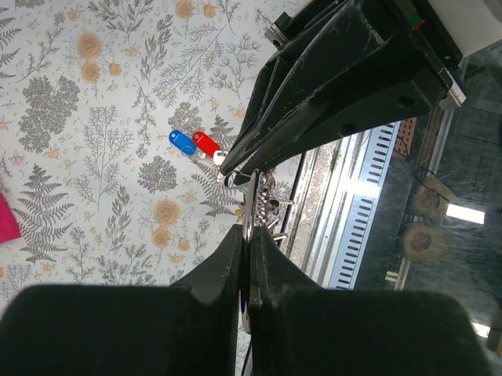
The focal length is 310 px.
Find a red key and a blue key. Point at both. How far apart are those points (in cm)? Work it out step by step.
Red key: at (201, 139), depth: about 46.4 cm
Blue key: at (178, 139), depth: about 46.9 cm
Offset in the image plane: about 3.6 cm
Depth offset = 46.9 - 46.4 = 0.5 cm
Distance = sqrt(offset in the image plane^2 + depth offset^2) = sqrt(3.6^2 + 0.5^2) = 3.6 cm
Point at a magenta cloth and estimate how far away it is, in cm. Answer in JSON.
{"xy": [11, 223], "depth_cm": 47.5}
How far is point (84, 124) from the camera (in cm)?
47.8
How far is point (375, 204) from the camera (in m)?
0.479
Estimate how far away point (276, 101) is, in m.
0.160
